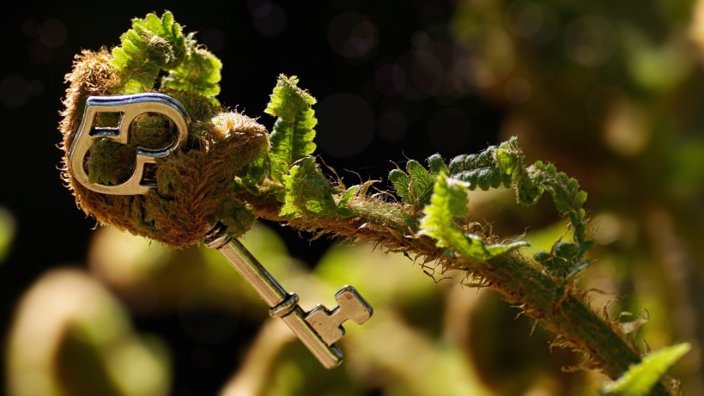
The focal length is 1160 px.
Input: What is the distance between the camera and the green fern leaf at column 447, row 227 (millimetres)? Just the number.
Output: 181
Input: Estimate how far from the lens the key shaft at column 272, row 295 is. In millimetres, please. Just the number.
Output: 203
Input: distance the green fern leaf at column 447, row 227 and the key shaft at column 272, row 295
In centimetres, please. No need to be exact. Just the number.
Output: 4
